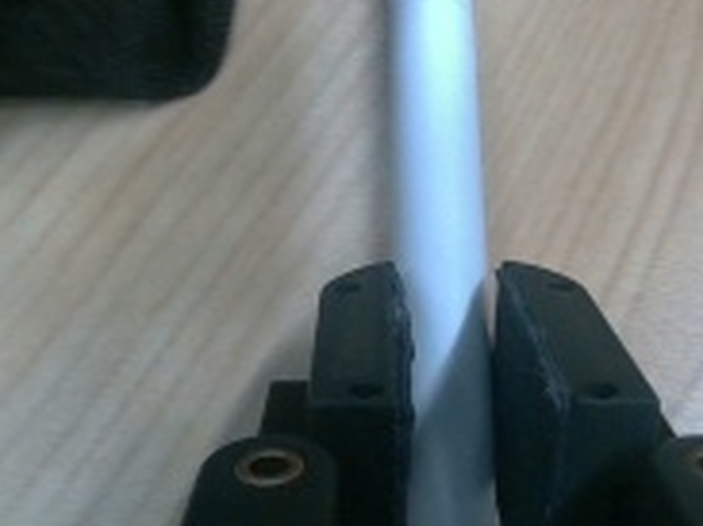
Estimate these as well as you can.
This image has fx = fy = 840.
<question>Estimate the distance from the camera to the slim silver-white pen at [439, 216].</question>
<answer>0.099 metres</answer>
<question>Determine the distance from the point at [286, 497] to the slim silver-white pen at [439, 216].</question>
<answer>0.044 metres</answer>
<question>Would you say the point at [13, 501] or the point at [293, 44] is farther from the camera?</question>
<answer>the point at [293, 44]</answer>
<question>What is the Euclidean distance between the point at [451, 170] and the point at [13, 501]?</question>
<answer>0.070 metres</answer>
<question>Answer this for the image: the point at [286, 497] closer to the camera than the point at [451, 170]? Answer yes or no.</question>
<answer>yes</answer>
